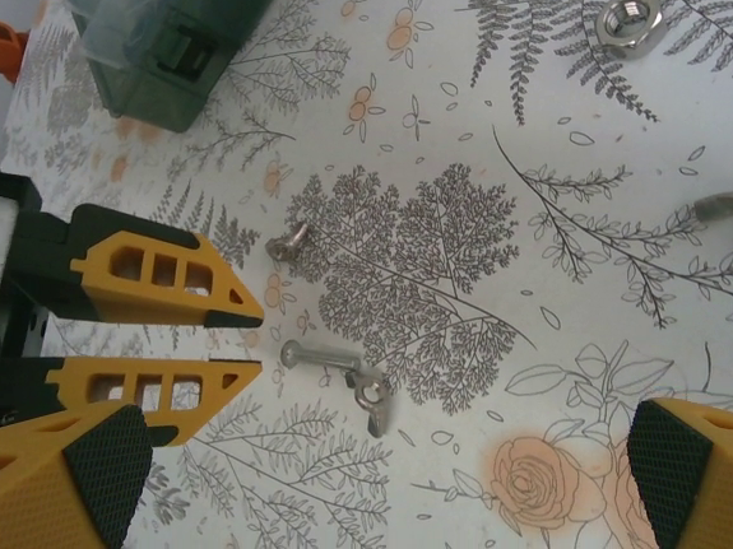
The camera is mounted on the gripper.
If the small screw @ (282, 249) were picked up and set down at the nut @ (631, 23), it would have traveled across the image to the right.
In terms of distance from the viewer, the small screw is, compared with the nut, farther.
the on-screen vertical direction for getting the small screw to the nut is up
